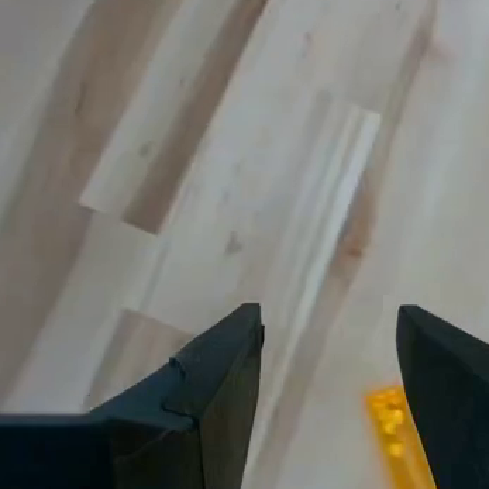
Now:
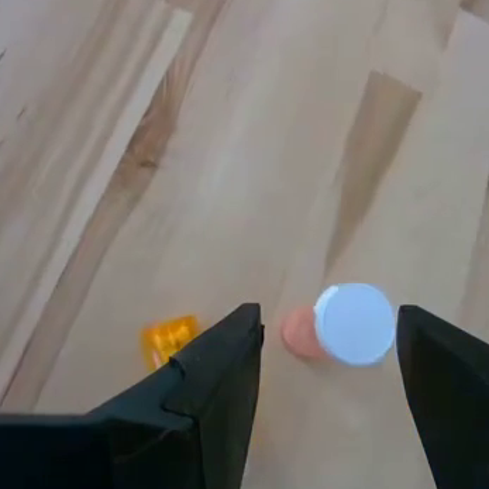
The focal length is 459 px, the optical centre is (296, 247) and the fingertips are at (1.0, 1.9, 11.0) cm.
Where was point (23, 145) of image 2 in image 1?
[260, 241]
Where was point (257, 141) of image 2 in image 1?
[440, 226]
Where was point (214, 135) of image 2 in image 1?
[406, 223]
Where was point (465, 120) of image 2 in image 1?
out of view
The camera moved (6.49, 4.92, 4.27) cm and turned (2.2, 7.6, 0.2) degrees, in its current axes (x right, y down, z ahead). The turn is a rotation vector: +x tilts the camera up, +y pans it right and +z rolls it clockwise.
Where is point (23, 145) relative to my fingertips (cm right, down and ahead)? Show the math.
Match in image 1: (260, 241)
Lens distortion: small
With the camera's turn undone = (260, 241) rotated by (-2.2, -7.6, -0.2) degrees = (198, 259)
Parallax in x = 198 - 23 = 175 px
Pixels from centre = 198 - 296 = -98 px
Depth = (focal length · move right - pixels from centre · move ahead) / parallax = (459 · 6.49 - (-98) · 4.27) / 175 = (2978.91 - (-418.46)) / 175 = 3397.37 / 175 = 19.4 cm
Right of the camera ≈ -11.7 cm
Down from the camera ≈ -4.4 cm
From the fingertips = (right, down, depth) - fingertips = (-11.7, -4.4, 19.4) - (1.0, 1.9, 11.0) = (-12.7, -6.3, 8.4) cm
If I closed now, would that point be between the fingertips? no
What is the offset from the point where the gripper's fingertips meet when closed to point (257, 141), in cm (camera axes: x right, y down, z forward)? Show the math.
Match in image 1: (440, 226)
Lens distortion: small
With the camera's turn undone = (440, 226) rotated by (-2.2, -7.6, -0.2) degrees = (375, 244)
Parallax in x = 375 - 257 = 118 px
Pixels from centre = 375 - 296 = 79 px
Depth = (focal length · move right - pixels from centre · move ahead) / parallax = (459 · 6.49 - 79 · 4.27) / 118 = (2978.91 - 337.33) / 118 = 2641.58 / 118 = 22.4 cm
Right of the camera = (x - centre x) · depth / focal length = (257 - 296) · 22.4 / 459 = -1.9 cm
Down from the camera = (y - centre y) · depth / focal length = (141 - 247) · 22.4 / 459 = -5.2 cm
From the fingertips = (right, down, depth) - fingertips = (-1.9, -5.2, 22.4) - (1.0, 1.9, 11.0) = (-2.9, -7.1, 11.4) cm
If I closed now, would that point be between the fingertips? no
